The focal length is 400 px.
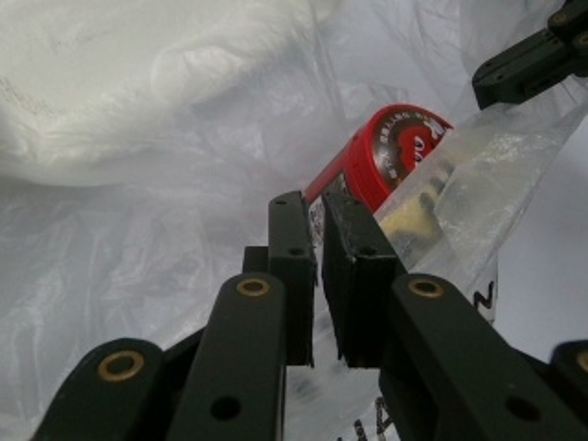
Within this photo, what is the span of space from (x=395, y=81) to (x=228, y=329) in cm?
29.6

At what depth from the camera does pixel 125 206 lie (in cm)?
19.1

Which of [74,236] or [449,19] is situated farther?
[449,19]

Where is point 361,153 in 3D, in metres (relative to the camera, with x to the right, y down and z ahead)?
(0.027, -0.027, 0.164)

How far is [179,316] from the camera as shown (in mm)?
179

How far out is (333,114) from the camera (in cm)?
27.1

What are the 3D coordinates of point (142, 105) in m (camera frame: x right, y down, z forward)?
(-0.082, -0.062, 0.212)

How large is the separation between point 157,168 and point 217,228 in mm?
45

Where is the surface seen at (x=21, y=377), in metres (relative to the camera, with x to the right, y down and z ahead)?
(-0.105, 0.061, 0.147)

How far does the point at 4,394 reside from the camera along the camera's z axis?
14.3cm

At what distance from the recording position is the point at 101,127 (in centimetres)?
19.6

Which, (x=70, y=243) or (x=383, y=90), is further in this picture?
(x=383, y=90)

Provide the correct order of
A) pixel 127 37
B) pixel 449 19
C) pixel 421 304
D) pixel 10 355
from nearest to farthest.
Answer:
pixel 421 304 < pixel 10 355 < pixel 127 37 < pixel 449 19

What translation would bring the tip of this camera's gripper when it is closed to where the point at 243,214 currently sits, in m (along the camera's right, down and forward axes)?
(-0.031, -0.006, 0.100)

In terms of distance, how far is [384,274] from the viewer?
0.079 m

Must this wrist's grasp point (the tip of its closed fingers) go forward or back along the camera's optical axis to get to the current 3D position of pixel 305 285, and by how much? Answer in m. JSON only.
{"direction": "back", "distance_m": 0.032}

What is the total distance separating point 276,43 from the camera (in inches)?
10.92

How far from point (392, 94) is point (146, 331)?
24.2 cm

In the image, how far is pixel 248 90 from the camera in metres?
0.250

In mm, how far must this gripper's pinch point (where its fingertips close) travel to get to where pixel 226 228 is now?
101

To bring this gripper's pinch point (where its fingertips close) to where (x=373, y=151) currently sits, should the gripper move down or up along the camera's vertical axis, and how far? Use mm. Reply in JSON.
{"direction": "up", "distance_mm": 30}

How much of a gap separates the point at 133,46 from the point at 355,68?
15.9 cm

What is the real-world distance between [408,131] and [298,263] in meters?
0.115

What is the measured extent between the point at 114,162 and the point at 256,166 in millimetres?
75

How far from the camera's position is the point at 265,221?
8.49 inches

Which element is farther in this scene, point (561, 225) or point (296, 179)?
point (561, 225)

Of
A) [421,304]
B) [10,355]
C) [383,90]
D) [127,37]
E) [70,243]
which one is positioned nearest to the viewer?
[421,304]
